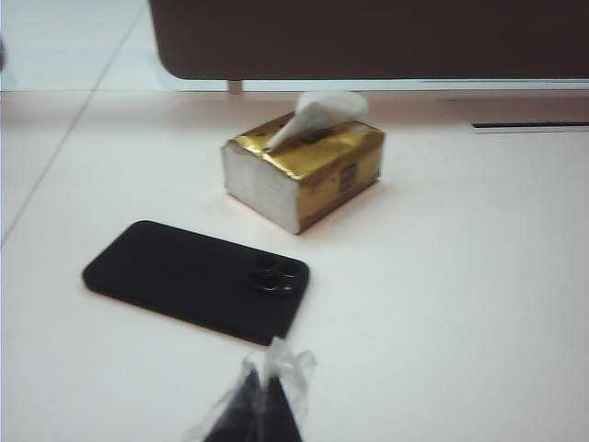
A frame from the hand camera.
**Question:** If the arm slides the gold foil tissue pack to the left in the image, does that move it toward or away from the flat black phone? Answer in JSON.
**Answer:** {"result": "toward"}

**Question:** If the camera were level and pointing due north, would the flat black phone be toward the east or west? Answer in JSON.
**Answer:** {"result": "west"}

